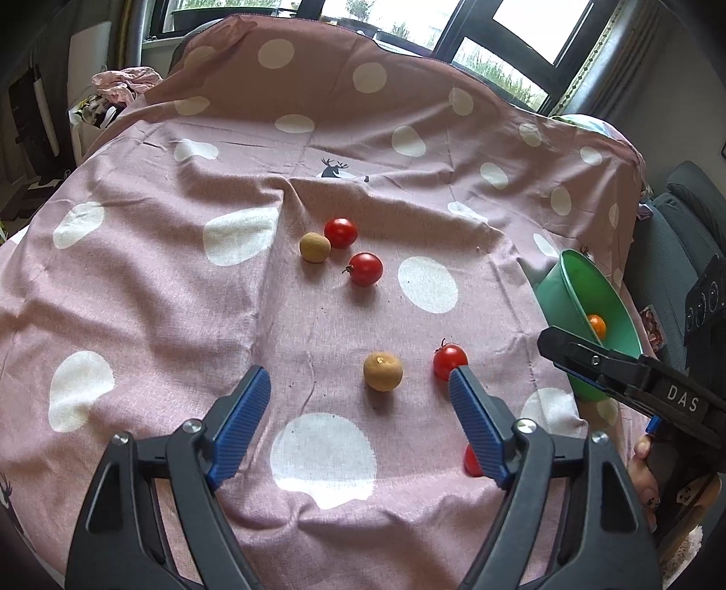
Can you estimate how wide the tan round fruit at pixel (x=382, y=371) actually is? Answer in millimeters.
27 mm
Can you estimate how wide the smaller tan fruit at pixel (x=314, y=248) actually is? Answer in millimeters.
26 mm
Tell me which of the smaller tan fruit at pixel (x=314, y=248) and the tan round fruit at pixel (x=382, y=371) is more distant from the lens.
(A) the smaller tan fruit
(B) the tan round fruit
(A)
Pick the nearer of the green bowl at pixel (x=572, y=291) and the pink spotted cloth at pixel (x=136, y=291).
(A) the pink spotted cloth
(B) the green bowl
(A)
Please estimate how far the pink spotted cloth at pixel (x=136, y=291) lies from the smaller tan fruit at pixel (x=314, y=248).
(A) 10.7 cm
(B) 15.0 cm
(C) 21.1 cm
(B)
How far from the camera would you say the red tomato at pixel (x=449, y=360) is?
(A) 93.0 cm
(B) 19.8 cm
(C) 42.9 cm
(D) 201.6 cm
(B)
